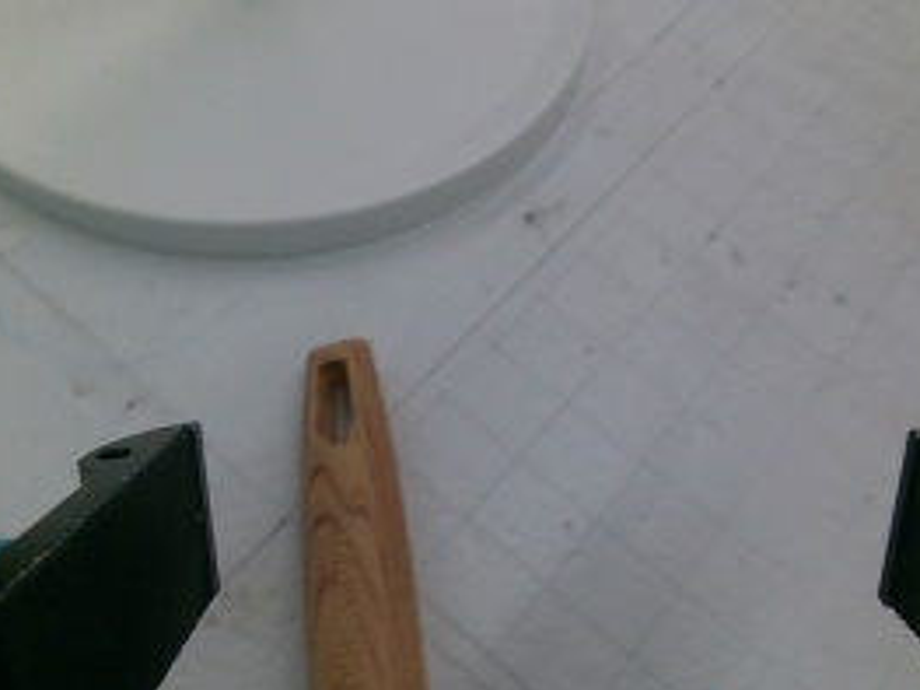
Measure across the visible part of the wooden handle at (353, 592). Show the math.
True span ≈ 2.0 cm
Endpoints: (309, 595), (414, 588)
Apparent span = √((414 − 309)² + (595 − 588)²) = 105 px
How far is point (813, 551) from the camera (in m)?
0.174
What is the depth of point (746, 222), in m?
0.216
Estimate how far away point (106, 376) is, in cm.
17.6
